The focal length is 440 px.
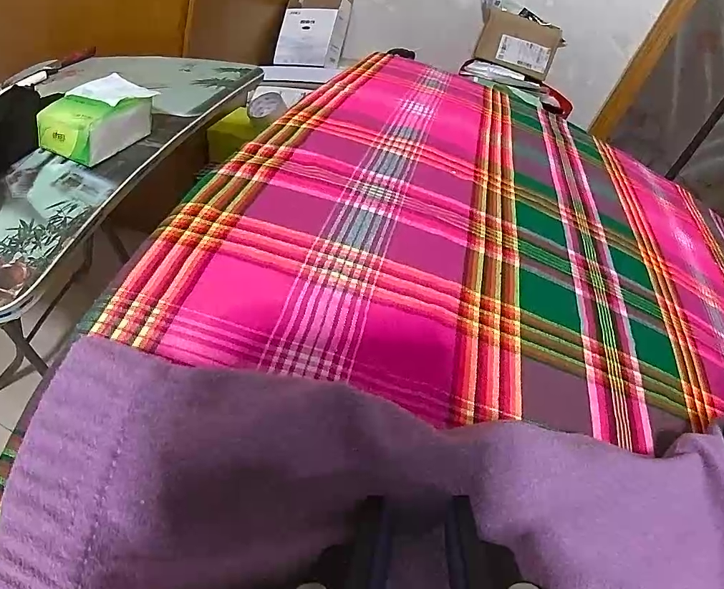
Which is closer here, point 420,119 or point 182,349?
point 182,349

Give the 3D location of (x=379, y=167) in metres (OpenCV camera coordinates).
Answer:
(0.009, -0.080, 0.268)

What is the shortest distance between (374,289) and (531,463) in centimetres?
10.1

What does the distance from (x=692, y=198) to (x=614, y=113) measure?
81.9 cm

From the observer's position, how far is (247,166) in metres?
0.241

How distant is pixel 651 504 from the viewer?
0.395ft

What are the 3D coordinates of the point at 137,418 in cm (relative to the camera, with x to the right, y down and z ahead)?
(-6.1, 2.9, 10.2)

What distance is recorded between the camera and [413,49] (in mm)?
1166

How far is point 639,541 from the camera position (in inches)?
4.37

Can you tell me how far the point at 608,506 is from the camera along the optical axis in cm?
11.8

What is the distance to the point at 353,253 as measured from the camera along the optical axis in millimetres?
206

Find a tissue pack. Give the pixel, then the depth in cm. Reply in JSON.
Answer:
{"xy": [89, 125], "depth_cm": 38.8}

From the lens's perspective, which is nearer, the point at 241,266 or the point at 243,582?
the point at 243,582

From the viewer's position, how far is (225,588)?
0.301ft

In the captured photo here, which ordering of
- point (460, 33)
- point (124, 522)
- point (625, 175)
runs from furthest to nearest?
point (460, 33), point (625, 175), point (124, 522)

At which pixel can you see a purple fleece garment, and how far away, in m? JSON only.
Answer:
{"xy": [194, 464], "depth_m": 0.102}

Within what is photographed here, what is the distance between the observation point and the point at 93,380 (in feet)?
0.341

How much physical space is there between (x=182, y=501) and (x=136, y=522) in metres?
0.014

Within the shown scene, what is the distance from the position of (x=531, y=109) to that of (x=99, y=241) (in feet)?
3.431

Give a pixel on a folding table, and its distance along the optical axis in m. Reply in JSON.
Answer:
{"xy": [64, 206], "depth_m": 0.371}
